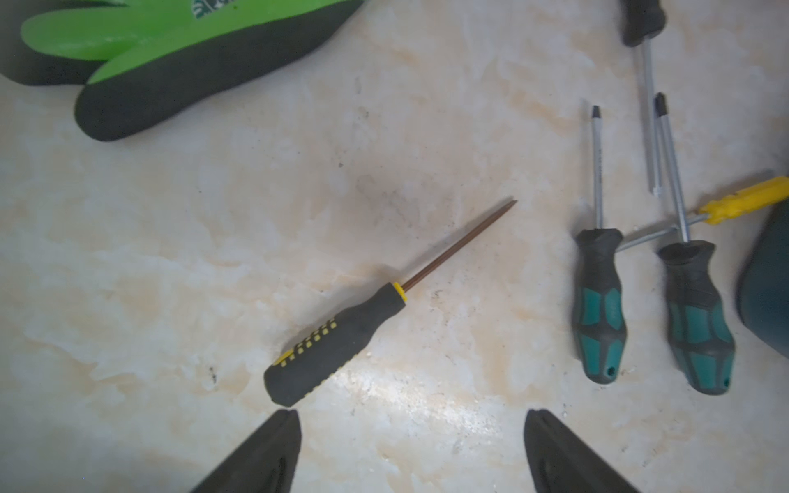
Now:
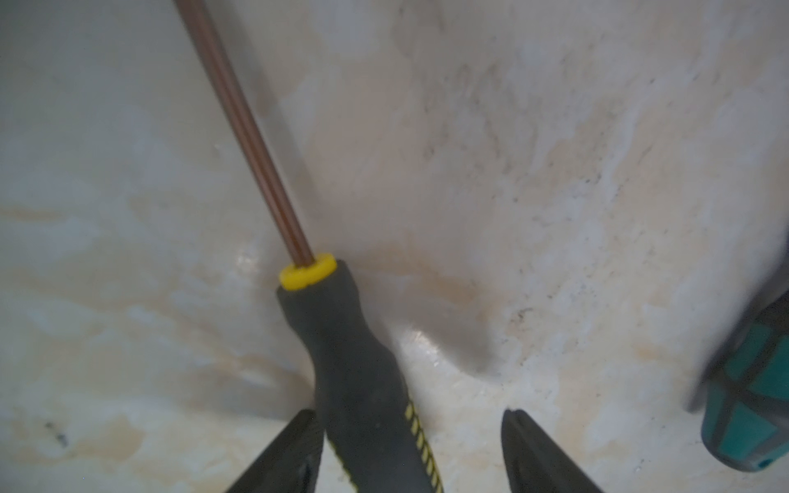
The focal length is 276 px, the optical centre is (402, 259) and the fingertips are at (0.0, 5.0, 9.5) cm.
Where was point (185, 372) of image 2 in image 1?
[274, 334]
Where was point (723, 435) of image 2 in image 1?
[586, 360]
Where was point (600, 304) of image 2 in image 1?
[480, 285]
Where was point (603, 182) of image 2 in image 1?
[456, 225]
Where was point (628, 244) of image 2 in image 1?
[482, 251]
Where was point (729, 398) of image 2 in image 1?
[579, 335]
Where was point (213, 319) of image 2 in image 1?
[290, 305]
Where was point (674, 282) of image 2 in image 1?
[518, 268]
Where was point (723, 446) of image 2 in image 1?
[588, 368]
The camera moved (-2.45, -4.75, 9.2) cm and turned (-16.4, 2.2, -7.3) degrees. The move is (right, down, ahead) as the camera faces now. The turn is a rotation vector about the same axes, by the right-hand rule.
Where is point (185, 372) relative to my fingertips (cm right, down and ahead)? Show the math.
Match in image 1: (274, 334)
Lens distortion: small
With the camera's turn undone = (274, 334) rotated by (16.4, -2.2, 7.3) degrees = (261, 237)
Disparity in y = 237 - 372 = -135 px
Pixels from centre = 237 - 259 = -22 px
Depth = (focal length * move down - pixels from centre * move ahead) / disparity = (276 * (-4.75) - (-22) * 9.2) / (-135) = (-1311 - (-202.4)) / (-135) = -1108.6 / (-135) = 8.2 cm
Right of the camera ≈ -6.5 cm
Down from the camera ≈ 3.1 cm
Offset = (right, down, depth) - fingertips = (-6.5, 3.1, 8.2) - (0.0, 5.0, 9.5) = (-6.5, -1.9, -1.3) cm
Between the fingers? no
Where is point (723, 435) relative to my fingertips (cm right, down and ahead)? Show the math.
Match in image 1: (586, 360)
Lens distortion: small
With the camera's turn undone = (586, 360) rotated by (16.4, -2.2, 7.3) degrees = (551, 295)
Disparity in x = 551 - 723 = -172 px
Pixels from centre = 551 - 402 = 149 px
Depth = (focal length * move right - pixels from centre * move ahead) / disparity = (276 * (-2.45) - 149 * 9.2) / (-172) = (-676.2 - 1370.8) / (-172) = -2047 / (-172) = 11.9 cm
Right of the camera ≈ 13.9 cm
Down from the camera ≈ 7.1 cm
Offset = (right, down, depth) - fingertips = (13.9, 7.1, 11.9) - (0.0, 5.0, 9.5) = (13.9, 2.1, 2.4) cm
Between the fingers? no
